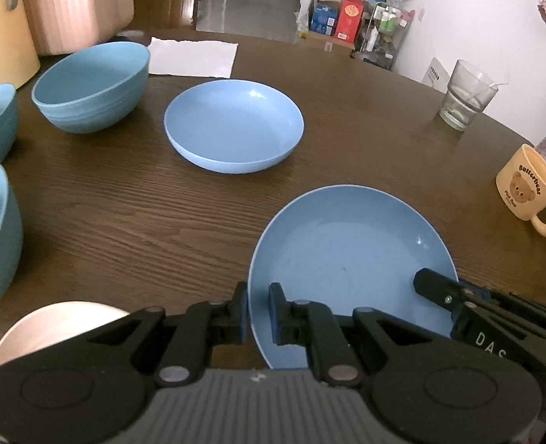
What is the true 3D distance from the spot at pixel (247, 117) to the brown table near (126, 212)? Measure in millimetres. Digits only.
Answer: 171
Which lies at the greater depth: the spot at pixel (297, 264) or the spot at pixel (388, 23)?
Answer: spot at pixel (388, 23)
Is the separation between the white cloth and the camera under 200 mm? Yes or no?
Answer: No.
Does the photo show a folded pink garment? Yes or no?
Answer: No.
